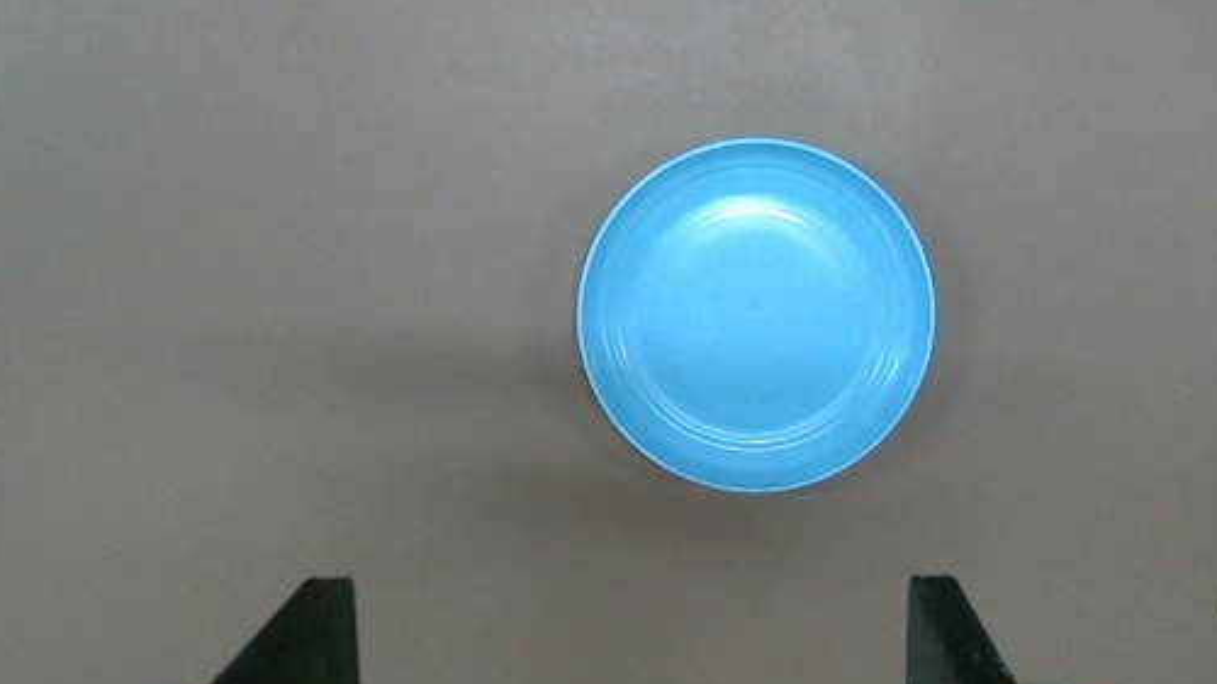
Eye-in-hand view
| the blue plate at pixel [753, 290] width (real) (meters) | 0.20 |
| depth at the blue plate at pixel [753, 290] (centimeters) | 54 |
